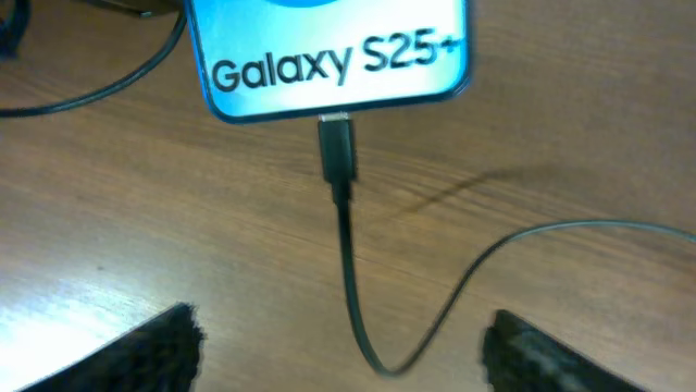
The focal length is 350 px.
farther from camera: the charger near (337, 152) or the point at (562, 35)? the point at (562, 35)
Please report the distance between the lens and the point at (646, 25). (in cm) about 34.4 cm
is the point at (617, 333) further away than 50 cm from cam no
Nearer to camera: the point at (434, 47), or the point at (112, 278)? the point at (434, 47)
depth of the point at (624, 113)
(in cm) about 32.7 cm
